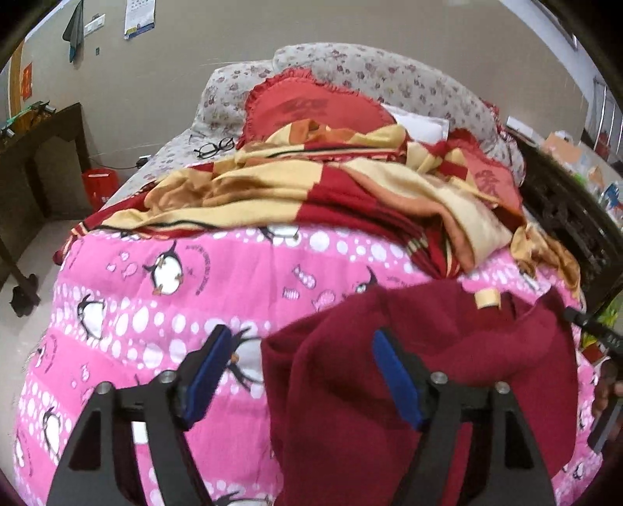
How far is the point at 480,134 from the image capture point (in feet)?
1.980

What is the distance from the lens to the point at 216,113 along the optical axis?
23.44 inches

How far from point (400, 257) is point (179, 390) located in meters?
0.226

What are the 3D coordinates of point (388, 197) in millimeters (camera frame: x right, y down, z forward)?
(102, -80, 256)

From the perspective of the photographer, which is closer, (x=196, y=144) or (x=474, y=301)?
(x=474, y=301)

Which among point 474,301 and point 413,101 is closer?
point 474,301

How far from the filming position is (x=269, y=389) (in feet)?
0.435

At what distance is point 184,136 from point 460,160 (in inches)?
32.60

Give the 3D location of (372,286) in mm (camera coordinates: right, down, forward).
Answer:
(63, 18, 205)

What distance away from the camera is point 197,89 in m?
0.782

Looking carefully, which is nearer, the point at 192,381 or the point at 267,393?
the point at 192,381

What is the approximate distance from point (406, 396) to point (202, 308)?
16.1 cm

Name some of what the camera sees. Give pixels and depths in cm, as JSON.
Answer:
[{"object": "pink penguin-print quilt", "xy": [164, 280], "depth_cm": 18.7}, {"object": "dark red garment", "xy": [350, 396], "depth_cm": 12.9}]

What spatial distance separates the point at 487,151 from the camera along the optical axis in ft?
2.116

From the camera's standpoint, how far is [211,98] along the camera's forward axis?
0.565 meters

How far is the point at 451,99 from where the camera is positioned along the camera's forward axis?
55.1 cm

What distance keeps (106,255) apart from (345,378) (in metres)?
0.261

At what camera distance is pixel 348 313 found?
0.157 metres
